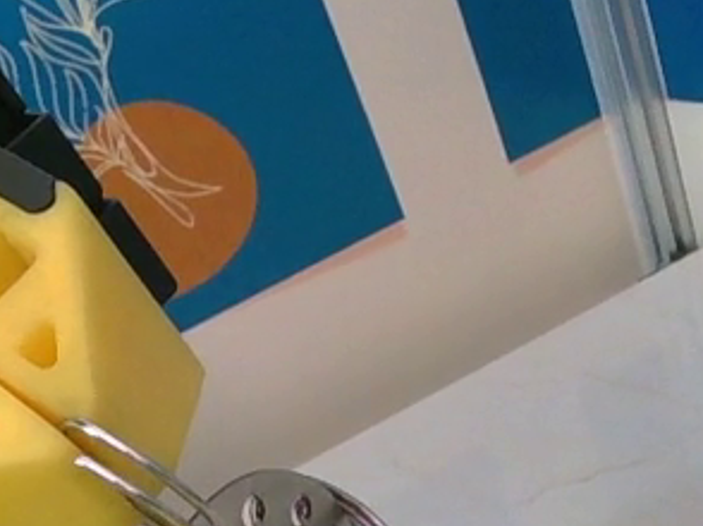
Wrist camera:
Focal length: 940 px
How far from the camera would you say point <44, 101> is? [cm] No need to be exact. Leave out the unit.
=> 71
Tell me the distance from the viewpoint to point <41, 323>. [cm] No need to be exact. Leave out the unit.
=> 10
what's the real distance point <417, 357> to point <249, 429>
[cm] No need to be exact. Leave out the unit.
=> 17
